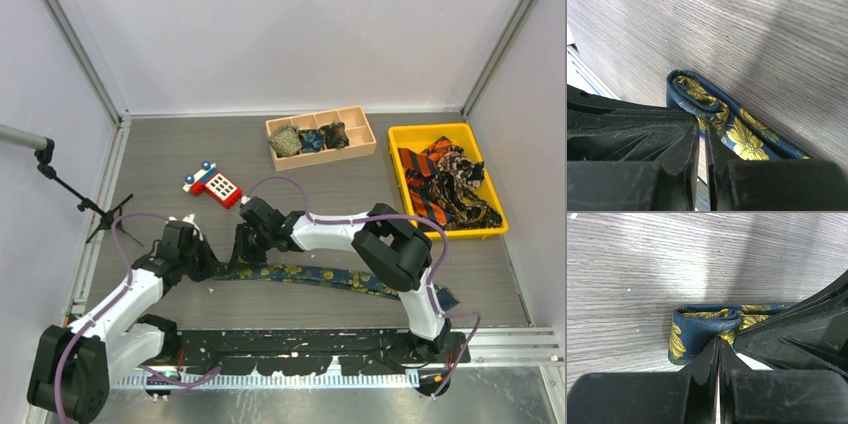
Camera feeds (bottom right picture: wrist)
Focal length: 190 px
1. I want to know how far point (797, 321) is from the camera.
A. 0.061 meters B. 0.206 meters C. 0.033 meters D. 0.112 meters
D.
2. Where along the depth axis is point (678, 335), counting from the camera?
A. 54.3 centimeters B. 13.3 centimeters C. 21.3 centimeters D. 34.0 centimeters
B.
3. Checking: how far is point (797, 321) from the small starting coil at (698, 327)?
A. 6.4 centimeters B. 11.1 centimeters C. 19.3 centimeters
A.
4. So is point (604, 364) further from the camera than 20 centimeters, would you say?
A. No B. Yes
A.
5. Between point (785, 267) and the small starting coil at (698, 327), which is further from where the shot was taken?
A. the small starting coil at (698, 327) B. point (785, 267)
B.
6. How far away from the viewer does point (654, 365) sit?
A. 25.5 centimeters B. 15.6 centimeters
B.
